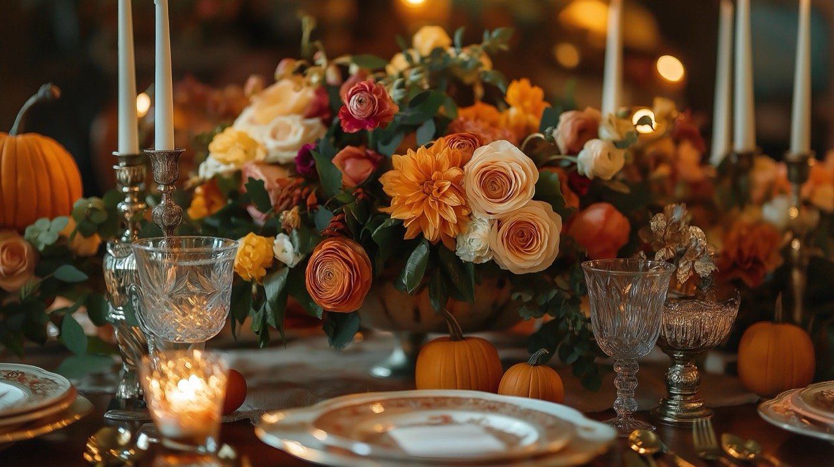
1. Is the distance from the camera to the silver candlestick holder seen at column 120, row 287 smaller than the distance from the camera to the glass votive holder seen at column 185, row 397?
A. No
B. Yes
A
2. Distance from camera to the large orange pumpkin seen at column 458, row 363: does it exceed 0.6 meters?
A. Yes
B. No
A
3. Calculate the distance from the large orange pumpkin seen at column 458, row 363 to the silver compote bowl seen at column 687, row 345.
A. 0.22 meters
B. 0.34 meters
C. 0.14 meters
A
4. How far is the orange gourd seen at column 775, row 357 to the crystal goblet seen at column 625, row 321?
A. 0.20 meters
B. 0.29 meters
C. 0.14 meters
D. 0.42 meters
A
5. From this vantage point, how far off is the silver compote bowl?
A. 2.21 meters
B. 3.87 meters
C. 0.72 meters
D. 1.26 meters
D
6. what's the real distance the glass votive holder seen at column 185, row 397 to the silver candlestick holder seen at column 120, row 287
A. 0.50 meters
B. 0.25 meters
B
